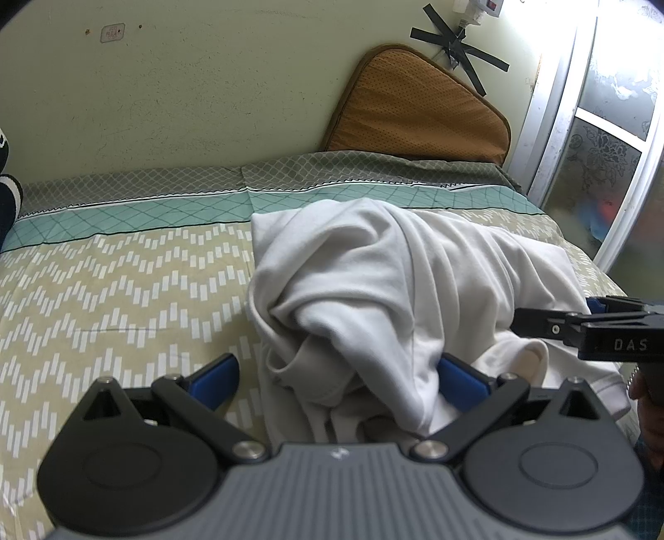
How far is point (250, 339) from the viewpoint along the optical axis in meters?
0.171

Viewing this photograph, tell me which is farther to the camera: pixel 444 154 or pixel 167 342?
pixel 444 154

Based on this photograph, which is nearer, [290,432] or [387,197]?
[290,432]

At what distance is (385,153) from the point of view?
1.473 feet

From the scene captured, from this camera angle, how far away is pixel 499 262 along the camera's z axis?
0.150 metres

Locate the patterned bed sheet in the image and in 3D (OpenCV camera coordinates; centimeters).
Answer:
(103, 290), at (-16.8, 0.4, 17.4)

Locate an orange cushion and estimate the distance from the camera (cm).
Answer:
(415, 108), 42.0 cm

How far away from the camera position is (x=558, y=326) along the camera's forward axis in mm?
144

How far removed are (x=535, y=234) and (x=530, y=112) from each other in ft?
1.197

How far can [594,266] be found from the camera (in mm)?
384

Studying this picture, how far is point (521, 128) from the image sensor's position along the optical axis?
21.34 inches

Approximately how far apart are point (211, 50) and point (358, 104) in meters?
0.222

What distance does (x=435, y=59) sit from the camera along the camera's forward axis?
38.9 centimetres

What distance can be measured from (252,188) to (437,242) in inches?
11.03

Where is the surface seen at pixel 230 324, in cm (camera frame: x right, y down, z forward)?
(-6.6, 2.3, 17.7)

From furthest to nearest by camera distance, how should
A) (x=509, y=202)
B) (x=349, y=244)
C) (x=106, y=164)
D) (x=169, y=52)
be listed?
1. (x=509, y=202)
2. (x=106, y=164)
3. (x=169, y=52)
4. (x=349, y=244)

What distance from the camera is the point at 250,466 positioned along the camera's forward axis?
0.055m

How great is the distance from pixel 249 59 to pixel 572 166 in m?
0.659

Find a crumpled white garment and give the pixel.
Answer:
(373, 283)

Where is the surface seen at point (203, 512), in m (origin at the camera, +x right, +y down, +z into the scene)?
(-0.024, 0.040, 0.040)
